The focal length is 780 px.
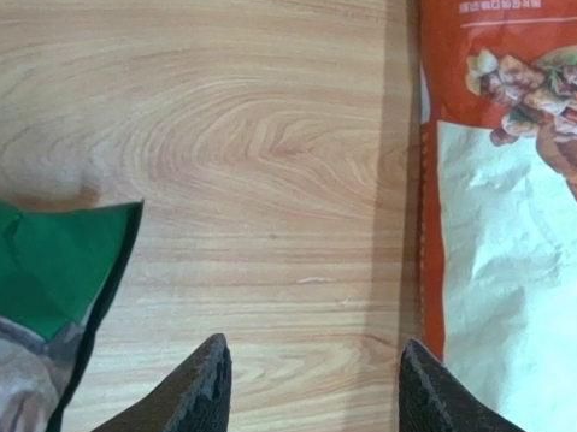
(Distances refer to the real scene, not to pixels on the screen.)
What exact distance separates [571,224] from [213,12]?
159 mm

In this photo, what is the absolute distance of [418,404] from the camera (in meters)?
0.114

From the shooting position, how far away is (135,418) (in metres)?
0.103

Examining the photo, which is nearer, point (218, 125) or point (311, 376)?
point (218, 125)

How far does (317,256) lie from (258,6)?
4.11 inches

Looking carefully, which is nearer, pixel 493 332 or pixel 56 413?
pixel 56 413

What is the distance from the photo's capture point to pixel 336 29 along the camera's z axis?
32.6 cm

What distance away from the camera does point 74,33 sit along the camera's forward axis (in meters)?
0.270

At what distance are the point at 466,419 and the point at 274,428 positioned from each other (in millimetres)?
240

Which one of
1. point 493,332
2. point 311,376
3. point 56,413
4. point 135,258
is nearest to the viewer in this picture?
point 56,413

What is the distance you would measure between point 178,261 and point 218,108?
2.37 inches

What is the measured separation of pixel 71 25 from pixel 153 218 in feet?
0.239

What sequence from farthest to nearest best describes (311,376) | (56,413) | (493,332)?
(311,376) → (493,332) → (56,413)

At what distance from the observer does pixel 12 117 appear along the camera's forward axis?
0.860ft

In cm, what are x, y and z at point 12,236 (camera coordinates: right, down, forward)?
(-8.0, 0.6, 23.1)

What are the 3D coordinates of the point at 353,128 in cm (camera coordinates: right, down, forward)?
(2.8, -3.7, 33.6)

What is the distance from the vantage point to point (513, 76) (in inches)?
12.13

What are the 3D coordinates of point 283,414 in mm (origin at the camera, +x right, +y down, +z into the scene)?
(-2, 86, 333)

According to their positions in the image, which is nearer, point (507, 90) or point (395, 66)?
point (507, 90)

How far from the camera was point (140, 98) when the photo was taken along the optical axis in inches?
11.21

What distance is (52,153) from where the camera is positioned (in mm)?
270

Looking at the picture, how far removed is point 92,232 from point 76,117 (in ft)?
0.160

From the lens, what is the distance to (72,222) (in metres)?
0.244
